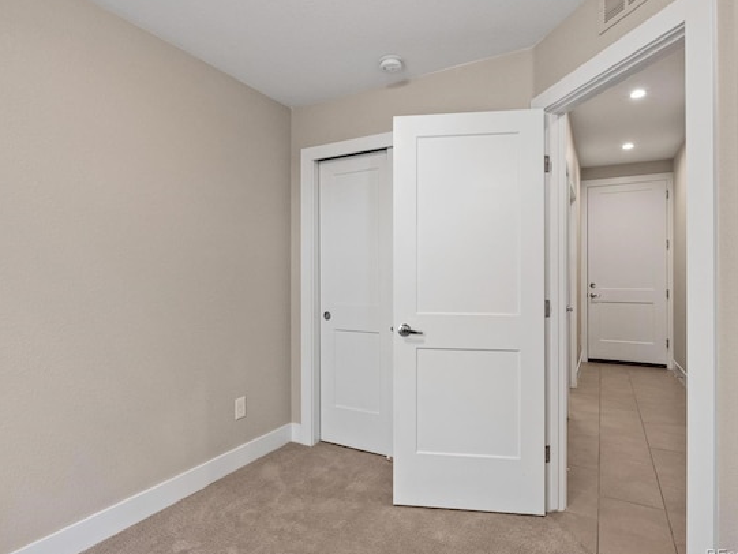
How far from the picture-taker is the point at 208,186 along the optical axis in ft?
8.22

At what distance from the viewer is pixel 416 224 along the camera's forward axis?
2.32 metres

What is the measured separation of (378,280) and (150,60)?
5.98ft

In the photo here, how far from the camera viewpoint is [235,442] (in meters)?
2.69

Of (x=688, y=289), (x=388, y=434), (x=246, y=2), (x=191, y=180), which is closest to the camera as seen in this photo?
(x=688, y=289)

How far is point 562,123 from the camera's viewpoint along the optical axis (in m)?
2.27

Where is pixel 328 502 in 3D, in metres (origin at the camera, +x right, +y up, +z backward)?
(-0.22, -1.21, -2.28)

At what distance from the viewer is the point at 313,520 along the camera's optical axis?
6.92ft

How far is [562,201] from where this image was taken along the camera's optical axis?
226 centimetres

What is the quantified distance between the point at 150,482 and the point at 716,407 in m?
2.45

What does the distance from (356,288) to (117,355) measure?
1.54 m

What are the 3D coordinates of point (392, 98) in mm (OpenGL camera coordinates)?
(150, 1171, -2794)

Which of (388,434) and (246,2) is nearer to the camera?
(246,2)

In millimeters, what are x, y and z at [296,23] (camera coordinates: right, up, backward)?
(-363, 1265, -2109)

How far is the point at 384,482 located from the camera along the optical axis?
2517 millimetres

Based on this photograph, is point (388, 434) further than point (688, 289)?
Yes

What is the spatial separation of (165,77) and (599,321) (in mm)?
5906

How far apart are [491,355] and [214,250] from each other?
67.2 inches

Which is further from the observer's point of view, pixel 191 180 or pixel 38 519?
pixel 191 180

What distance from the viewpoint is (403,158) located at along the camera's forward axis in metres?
2.33

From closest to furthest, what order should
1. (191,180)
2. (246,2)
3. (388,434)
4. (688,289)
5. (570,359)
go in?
(688,289) → (246,2) → (191,180) → (388,434) → (570,359)

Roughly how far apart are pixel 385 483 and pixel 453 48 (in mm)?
2508

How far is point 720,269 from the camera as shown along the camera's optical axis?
4.43ft
